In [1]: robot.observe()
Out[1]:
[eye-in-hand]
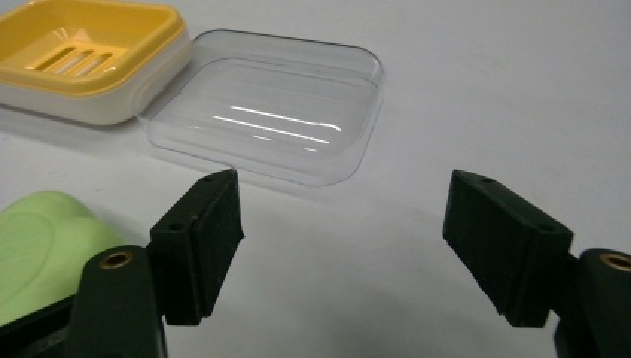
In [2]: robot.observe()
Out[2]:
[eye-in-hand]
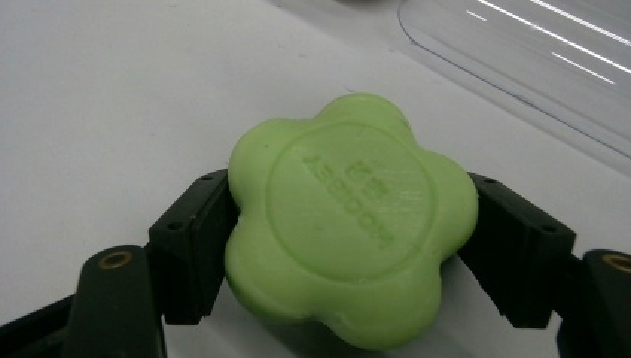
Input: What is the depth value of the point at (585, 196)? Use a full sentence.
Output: Relative to the camera, the point at (585, 196) sits at a depth of 4.5 inches.
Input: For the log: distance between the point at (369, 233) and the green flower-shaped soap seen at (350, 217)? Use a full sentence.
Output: A string stretched from the point at (369, 233) to the green flower-shaped soap seen at (350, 217) would measure 0.4 inches.
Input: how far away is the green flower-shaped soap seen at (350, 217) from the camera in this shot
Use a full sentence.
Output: The camera sees the green flower-shaped soap seen at (350, 217) at a depth of 2.5 inches.
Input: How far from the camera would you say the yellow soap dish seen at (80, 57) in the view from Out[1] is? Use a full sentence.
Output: The camera sees the yellow soap dish seen at (80, 57) in the view from Out[1] at a depth of 9.2 inches.
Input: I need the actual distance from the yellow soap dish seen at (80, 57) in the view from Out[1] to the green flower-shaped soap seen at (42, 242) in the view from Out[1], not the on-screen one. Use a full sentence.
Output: As the crow flies, the yellow soap dish seen at (80, 57) in the view from Out[1] to the green flower-shaped soap seen at (42, 242) in the view from Out[1] is 7.3 inches.
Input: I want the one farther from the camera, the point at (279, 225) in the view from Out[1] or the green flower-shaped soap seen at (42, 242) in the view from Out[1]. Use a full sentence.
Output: Of the point at (279, 225) in the view from Out[1] and the green flower-shaped soap seen at (42, 242) in the view from Out[1], the more distant from the viewpoint is the point at (279, 225) in the view from Out[1].
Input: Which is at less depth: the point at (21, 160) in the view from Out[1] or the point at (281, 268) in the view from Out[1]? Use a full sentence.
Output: From the camera's viewpoint, the closer of the point at (21, 160) in the view from Out[1] and the point at (281, 268) in the view from Out[1] is the point at (281, 268) in the view from Out[1].
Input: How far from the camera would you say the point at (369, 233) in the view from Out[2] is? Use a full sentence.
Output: The point at (369, 233) in the view from Out[2] lies at roughly 2.8 inches from the camera.
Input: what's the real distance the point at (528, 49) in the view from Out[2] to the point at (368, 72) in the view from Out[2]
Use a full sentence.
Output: The estimated distance from the point at (368, 72) in the view from Out[2] to the point at (528, 49) in the view from Out[2] is 2.8 inches.
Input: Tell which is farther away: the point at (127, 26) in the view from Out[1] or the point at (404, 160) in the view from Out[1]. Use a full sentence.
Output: Comparing the point at (404, 160) in the view from Out[1] and the point at (127, 26) in the view from Out[1], the more distant object is the point at (127, 26) in the view from Out[1].
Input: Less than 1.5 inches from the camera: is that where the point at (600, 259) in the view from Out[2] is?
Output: no
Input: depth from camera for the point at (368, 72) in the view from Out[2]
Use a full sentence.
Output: Judging by eye, the point at (368, 72) in the view from Out[2] is 5.2 inches from the camera.
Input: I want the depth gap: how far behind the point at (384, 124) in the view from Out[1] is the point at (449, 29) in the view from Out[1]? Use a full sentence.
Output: Along the optical axis, the point at (449, 29) in the view from Out[1] is offset behind the point at (384, 124) in the view from Out[1] by 2.5 inches.
